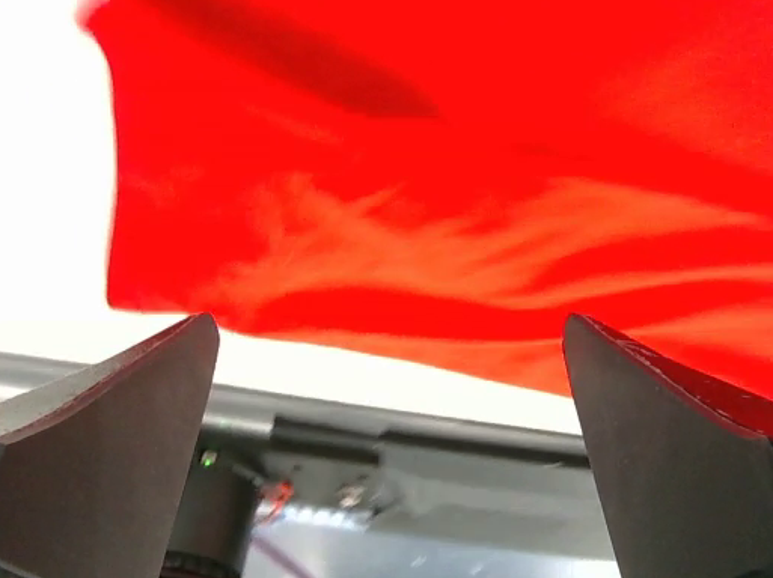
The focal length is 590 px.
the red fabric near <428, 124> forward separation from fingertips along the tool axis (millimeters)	70
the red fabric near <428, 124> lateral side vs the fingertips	right
